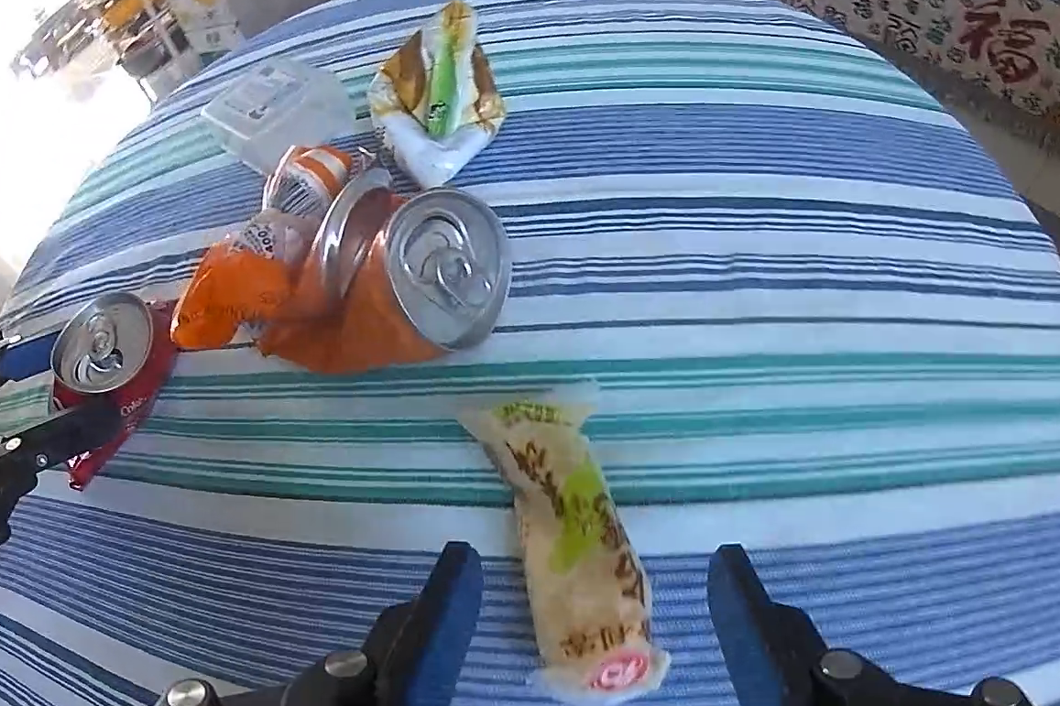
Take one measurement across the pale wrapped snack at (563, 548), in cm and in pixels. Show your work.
True size ≈ 2.9 cm
Endpoints: (522, 561), (624, 530)
Size in pixels = √((624 − 522)² + (561 − 530)²) = 107 px
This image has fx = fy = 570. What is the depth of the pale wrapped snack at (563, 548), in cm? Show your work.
Depth = focal length × true size / size in pixels = 570 × 2.9 / 107 = 15.4 cm
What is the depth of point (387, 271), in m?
0.16
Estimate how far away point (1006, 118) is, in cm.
56.1
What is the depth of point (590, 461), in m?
0.16
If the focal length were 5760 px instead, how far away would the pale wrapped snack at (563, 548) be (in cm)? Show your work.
Depth = focal length × true size / size in pixels = 5760 × 2.9 / 107 = 156.1 cm
